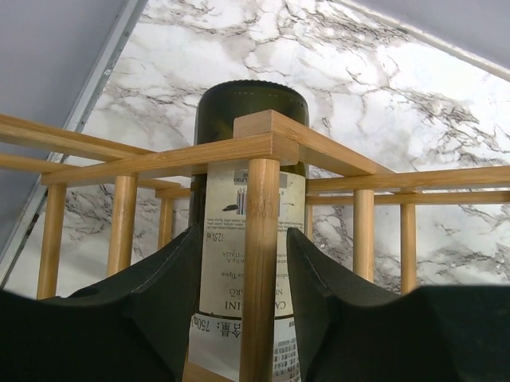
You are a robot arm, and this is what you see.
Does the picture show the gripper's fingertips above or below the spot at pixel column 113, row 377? The gripper's fingertips appear above the spot at pixel column 113, row 377 in the picture.
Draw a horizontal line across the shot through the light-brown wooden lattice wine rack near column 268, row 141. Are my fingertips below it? Yes.
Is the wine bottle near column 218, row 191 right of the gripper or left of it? The wine bottle near column 218, row 191? left.
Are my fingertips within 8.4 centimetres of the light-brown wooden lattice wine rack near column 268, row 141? Yes.
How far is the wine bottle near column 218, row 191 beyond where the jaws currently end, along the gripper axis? 0.025 metres from the fingertips.
